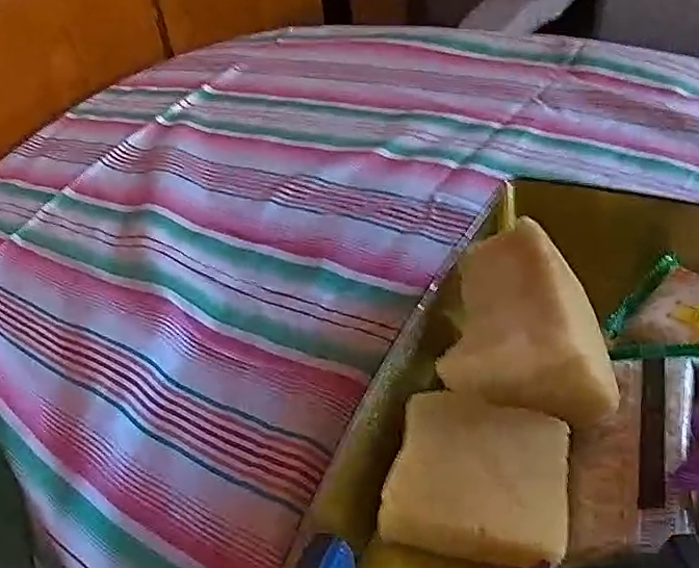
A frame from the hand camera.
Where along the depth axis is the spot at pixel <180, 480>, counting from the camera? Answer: 273 mm
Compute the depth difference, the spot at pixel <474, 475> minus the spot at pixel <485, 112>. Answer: -263 mm
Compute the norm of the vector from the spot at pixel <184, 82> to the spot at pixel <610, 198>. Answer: 502 mm
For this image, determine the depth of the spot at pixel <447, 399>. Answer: 229 mm
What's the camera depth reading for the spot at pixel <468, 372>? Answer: 227 mm
